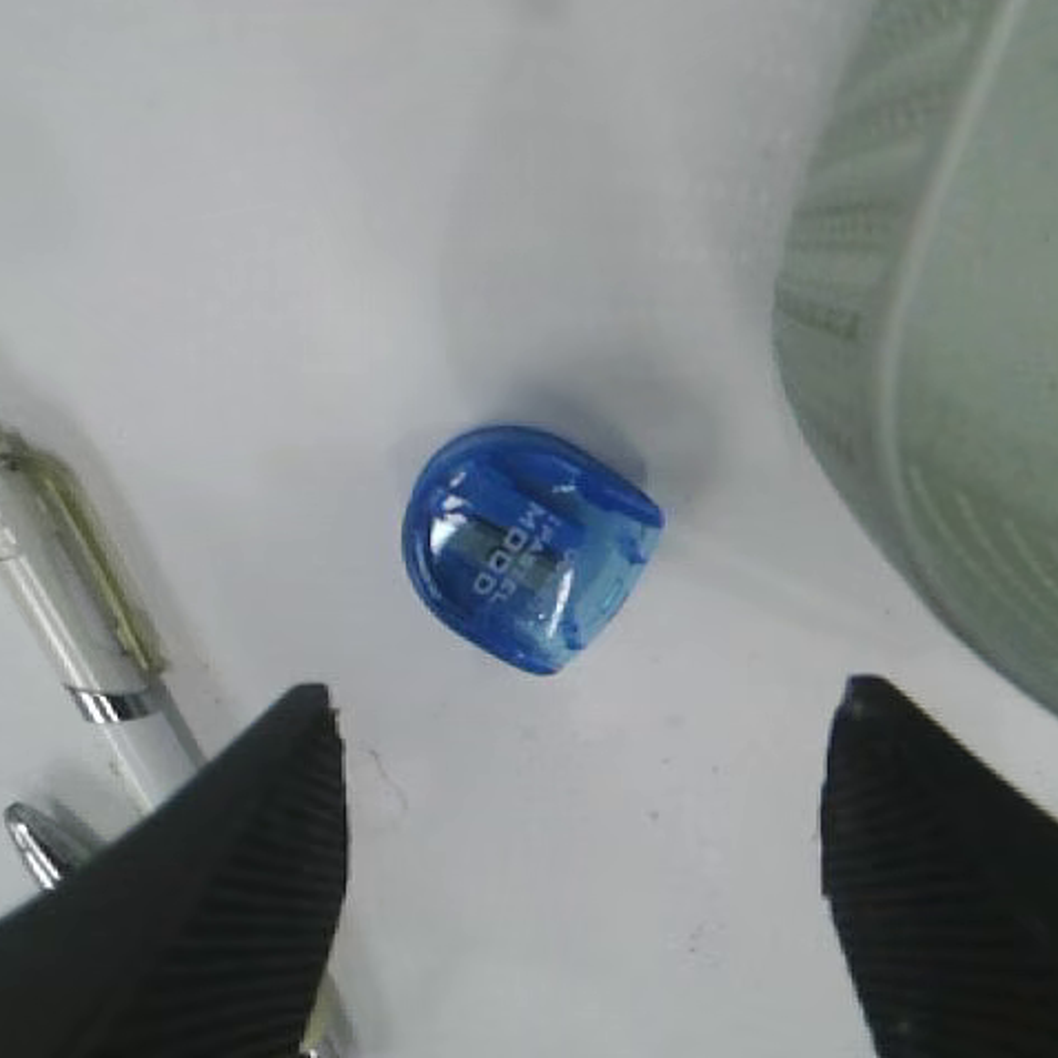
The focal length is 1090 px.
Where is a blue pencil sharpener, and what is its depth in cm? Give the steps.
Pixel: (526, 537)
Edges: (420, 479), (620, 604)
Size in the image = sqrt((620 - 420)^2 + (604 - 479)^2) = 236 px
Physical size: about 4.0 cm
Distance from the camera = focal length * physical size / size in the image = 1090 * 4.0 / 236 = 18.5 cm
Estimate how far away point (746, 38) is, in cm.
18.0
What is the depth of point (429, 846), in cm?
20.7
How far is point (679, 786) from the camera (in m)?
0.21
